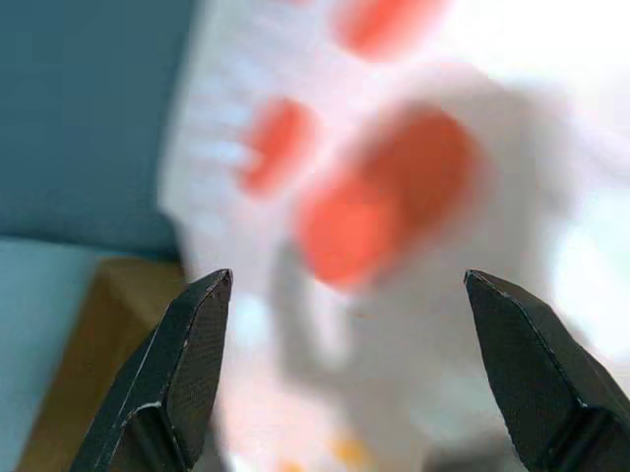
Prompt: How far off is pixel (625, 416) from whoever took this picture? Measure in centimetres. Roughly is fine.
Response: 6 centimetres

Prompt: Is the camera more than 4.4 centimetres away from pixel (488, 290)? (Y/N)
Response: Y

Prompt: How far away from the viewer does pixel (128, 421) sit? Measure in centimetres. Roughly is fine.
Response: 6 centimetres

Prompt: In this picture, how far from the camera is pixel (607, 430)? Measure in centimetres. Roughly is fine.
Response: 6 centimetres

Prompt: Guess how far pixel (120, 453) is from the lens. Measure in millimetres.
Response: 61 millimetres

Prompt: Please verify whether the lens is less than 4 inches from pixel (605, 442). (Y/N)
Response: Y

